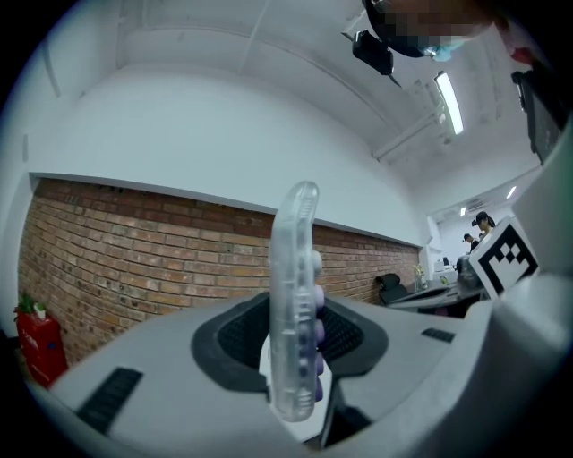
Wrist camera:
farther from camera: the calculator at (296, 287) or point (383, 188)? -> point (383, 188)
Find the depth of point (303, 268). Give it in mm. Leave out the unit. -> 95
Is point (406, 219) further back in the scene than point (232, 119)? Write 1 for yes and 0 for no. -> 1
If you measured from the camera, would point (305, 120) or point (219, 254) be closer? -> point (219, 254)
Would you say point (356, 184) lies more than 900 mm from where the camera is? Write 1 for yes and 0 for no. -> 1
